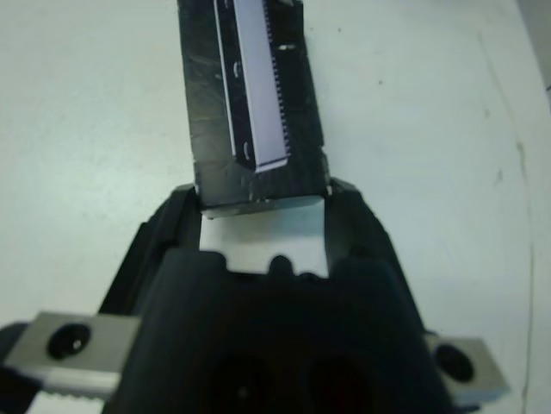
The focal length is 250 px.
what is distance of point 30,197 to the camera
No need to be exact. Say it as you would aloud. fourteen centimetres
What's the distance from my viewpoint to point 489,365? No need to be exact. Say it as you would aloud. five centimetres
I need the actual distance from point 472,182 to point 30,197, not the on-screen one. No need to be exact. Say it as you would aloud. twenty-six centimetres
What distance is point 52,123 from the camera at? No need to be exact. Say it as you would aloud. fifteen centimetres
Measure point 52,123 to point 98,97, straight line. No need to be exact. Say it as you would aloud. three centimetres
